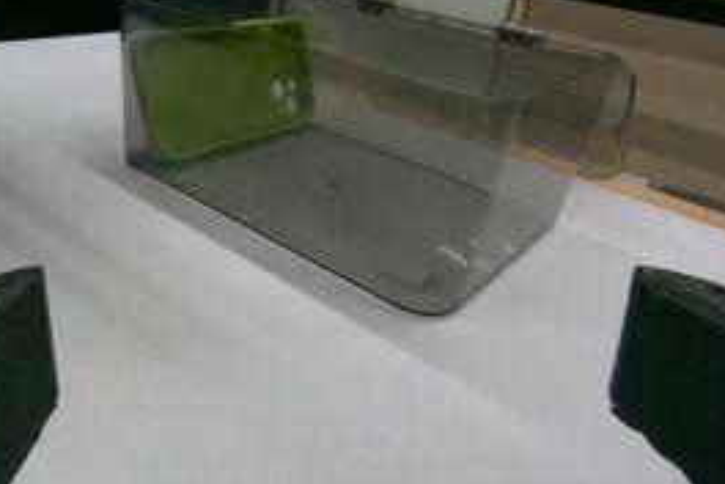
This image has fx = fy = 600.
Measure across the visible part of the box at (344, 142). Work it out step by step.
Physical size ~ 24.5 cm
Opposite edges: (125, 94), (565, 191)
Size in the image = sqrt((565 - 125)**2 + (191 - 94)**2) = 451 px
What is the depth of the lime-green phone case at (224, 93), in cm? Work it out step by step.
Physical size ~ 5.5 cm
Opposite edges: (214, 26), (232, 143)
Size in the image = sqrt((232 - 214)**2 + (143 - 26)**2) = 118 px
Depth = focal length * physical size / size in the image = 600 * 5.5 / 118 = 28.0 cm
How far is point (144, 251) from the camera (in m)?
0.280
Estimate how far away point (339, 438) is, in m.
0.195
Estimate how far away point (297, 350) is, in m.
0.231
